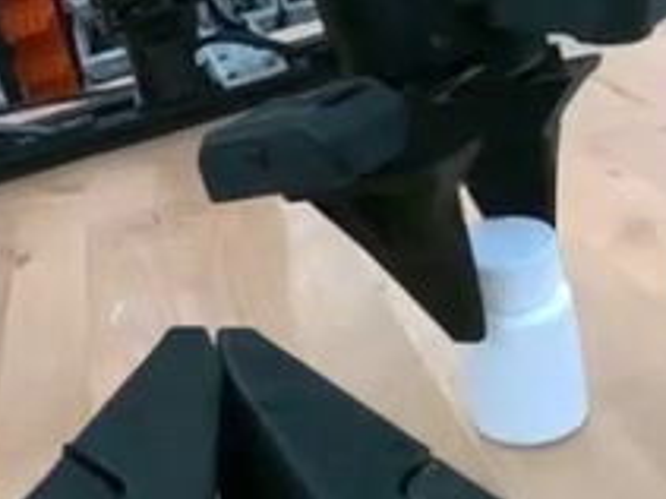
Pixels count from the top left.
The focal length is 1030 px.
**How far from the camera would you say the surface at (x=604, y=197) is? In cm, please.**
53.6

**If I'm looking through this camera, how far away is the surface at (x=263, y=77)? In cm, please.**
77.4

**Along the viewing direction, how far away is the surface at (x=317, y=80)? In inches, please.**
30.9

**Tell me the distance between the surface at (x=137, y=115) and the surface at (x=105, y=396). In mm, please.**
341

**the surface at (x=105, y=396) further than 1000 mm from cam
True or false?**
false

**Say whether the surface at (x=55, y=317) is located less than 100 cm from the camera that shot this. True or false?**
true

